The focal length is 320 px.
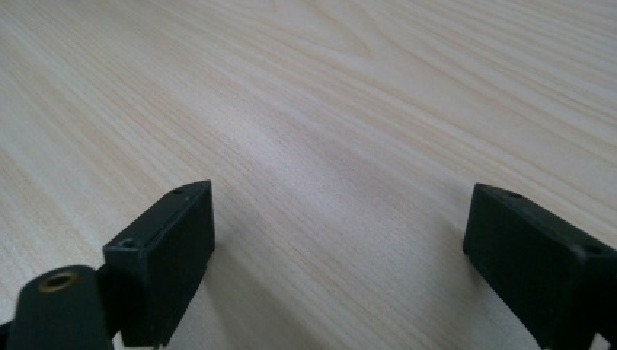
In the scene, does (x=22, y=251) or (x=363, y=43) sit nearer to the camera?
(x=22, y=251)

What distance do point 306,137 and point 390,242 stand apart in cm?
5.0

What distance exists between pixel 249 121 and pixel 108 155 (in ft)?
0.179

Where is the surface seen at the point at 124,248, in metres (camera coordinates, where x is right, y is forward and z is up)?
(-0.033, 0.056, -0.013)

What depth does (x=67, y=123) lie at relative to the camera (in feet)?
0.414

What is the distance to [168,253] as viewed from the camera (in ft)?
0.209

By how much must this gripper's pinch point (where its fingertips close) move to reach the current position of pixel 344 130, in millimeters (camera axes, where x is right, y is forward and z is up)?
(5, 13, 24)

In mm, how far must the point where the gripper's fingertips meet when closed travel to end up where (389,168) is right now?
24

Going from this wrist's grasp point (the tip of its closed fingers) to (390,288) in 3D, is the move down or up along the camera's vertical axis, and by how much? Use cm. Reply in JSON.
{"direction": "down", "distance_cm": 2.8}

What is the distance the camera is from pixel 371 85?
5.40 inches

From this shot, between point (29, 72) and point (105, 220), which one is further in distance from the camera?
point (29, 72)

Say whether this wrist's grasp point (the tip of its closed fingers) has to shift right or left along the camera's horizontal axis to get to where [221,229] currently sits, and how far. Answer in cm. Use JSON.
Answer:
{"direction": "left", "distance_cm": 3.8}

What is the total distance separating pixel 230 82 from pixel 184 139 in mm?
33

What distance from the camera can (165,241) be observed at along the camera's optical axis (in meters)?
0.062

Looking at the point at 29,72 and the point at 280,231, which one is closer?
the point at 280,231

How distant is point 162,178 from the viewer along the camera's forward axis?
0.376 feet

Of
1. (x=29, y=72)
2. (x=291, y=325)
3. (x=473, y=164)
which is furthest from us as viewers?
(x=29, y=72)

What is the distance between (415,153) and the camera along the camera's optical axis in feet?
0.395

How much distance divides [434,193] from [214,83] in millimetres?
100

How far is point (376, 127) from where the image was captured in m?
0.126

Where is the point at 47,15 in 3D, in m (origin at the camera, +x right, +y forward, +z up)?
(-0.132, 0.160, 0.081)

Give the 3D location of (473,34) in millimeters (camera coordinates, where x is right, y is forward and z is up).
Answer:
(81, 154, 69)

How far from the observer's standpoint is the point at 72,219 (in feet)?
0.350

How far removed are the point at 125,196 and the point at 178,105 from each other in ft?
0.140

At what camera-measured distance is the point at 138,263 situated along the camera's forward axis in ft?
0.185

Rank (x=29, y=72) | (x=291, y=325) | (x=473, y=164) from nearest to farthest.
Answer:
1. (x=291, y=325)
2. (x=473, y=164)
3. (x=29, y=72)
